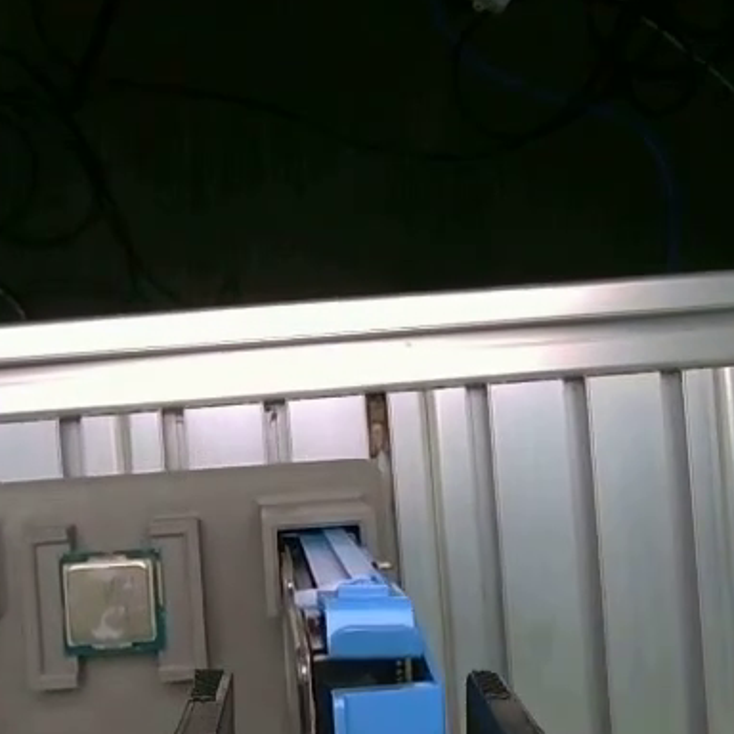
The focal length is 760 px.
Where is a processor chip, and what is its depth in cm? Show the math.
Position in the image: (109, 589)
Edge pixels: (109, 554), (115, 650)
Span in the image = sqrt((115 - 109)^2 + (650 - 554)^2) = 96 px
Physical span: about 3.5 cm
Depth = focal length * physical span / span in the image = 760 * 3.5 / 96 = 27.7 cm
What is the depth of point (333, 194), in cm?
112.8
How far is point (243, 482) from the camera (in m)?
0.287
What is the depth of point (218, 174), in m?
1.122
